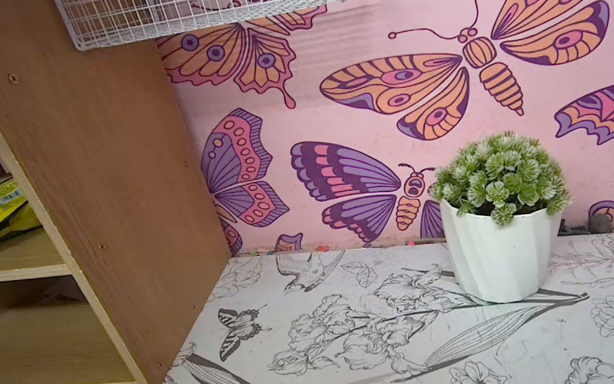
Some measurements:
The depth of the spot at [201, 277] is 61.1 centimeters.
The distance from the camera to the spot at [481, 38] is 52.4 centimeters.
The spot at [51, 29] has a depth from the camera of 43.0 centimeters.
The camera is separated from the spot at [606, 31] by 48.3 centimeters.
